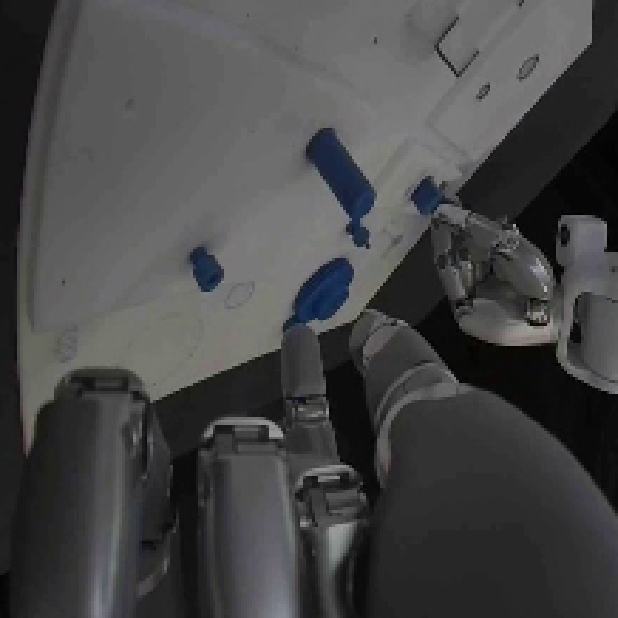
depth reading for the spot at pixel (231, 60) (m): 0.126
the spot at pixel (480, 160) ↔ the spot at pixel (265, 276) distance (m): 0.245
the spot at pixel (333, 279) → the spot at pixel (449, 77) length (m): 0.154
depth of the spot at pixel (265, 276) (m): 0.246
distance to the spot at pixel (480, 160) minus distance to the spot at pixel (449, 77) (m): 0.131
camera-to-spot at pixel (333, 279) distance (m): 0.321
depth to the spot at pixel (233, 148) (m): 0.154
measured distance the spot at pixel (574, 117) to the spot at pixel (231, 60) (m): 0.526
